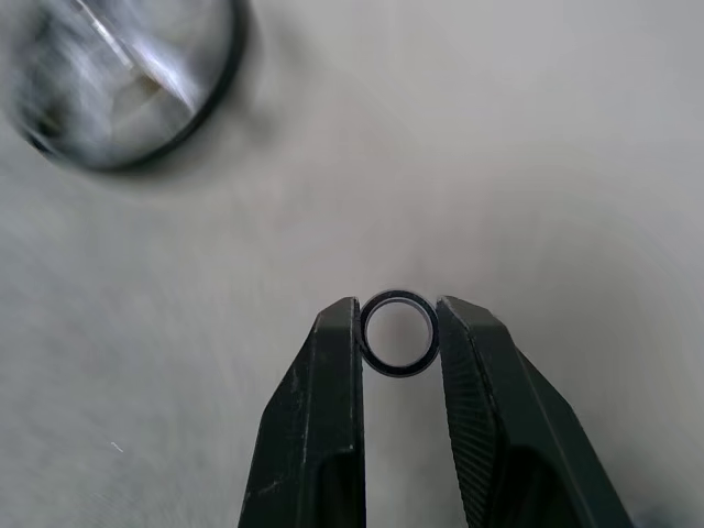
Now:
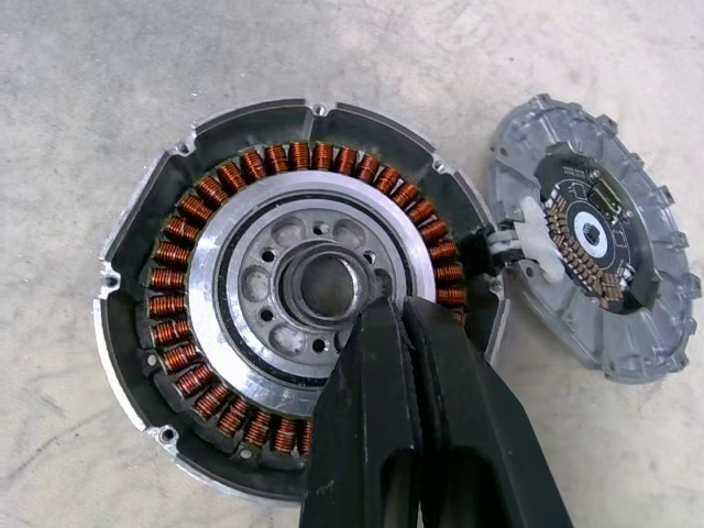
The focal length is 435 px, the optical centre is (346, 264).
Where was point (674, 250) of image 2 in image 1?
out of view
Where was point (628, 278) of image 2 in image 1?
out of view
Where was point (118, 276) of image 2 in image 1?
out of view
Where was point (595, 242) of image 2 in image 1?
out of view
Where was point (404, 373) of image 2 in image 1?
on the gripper
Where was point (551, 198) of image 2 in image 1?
out of view
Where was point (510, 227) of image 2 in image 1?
out of view
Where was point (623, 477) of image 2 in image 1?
out of view
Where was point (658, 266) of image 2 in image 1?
out of view
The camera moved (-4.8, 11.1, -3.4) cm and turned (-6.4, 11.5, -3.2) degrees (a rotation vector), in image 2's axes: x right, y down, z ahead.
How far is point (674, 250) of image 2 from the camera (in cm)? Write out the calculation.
In image 1: out of view, so can't triangulate
Depth ≈ 13.1 cm
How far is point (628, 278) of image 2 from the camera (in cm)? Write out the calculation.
In image 1: out of view, so can't triangulate
Depth ≈ 12.4 cm
